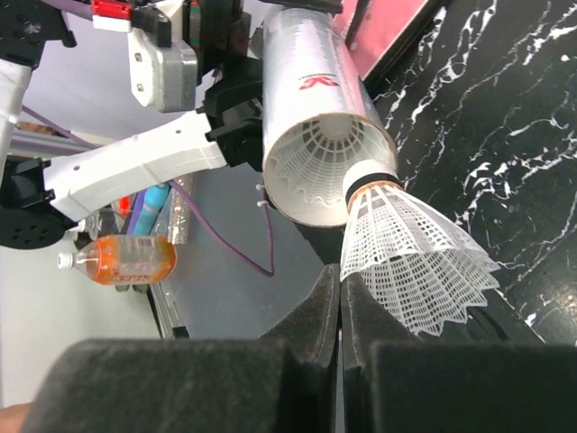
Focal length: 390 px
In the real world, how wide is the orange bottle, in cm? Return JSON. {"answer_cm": 10}
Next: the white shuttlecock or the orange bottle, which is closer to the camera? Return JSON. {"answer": "white shuttlecock"}
